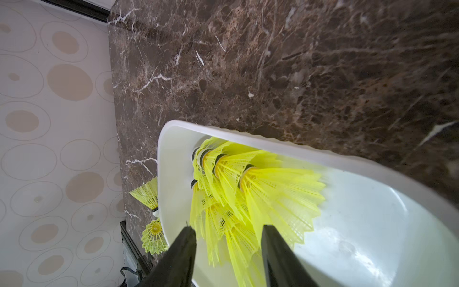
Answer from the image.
> Current distance from fingertips to the pinched shuttlecock at pixel (155, 244)?
Roughly 31.6 centimeters.
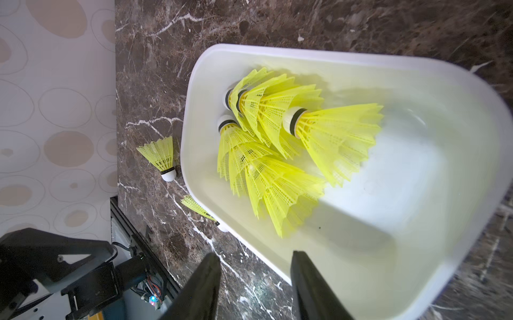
> Current distance from fingertips to the pinched shuttlecock at pixel (157, 151)?
Roughly 30.0 centimeters.
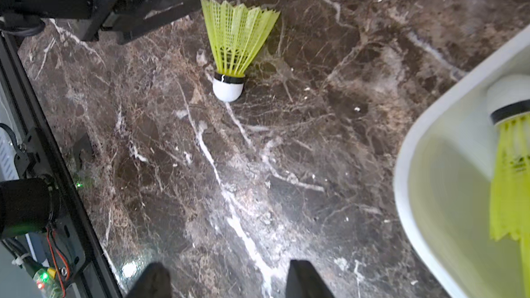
> Current distance from fingertips to the pinched shuttlecock at pixel (240, 26)?
Roughly 16.7 centimeters.
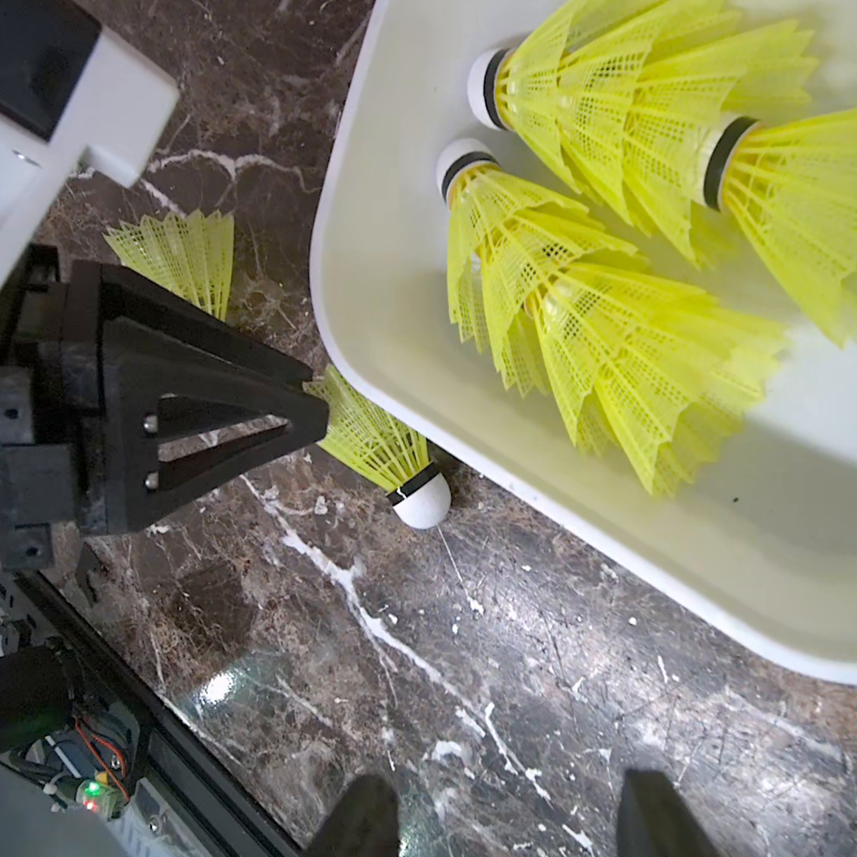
> Current distance from fingertips to the pinched shuttlecock at pixel (368, 440)?
Roughly 18.0 centimeters.
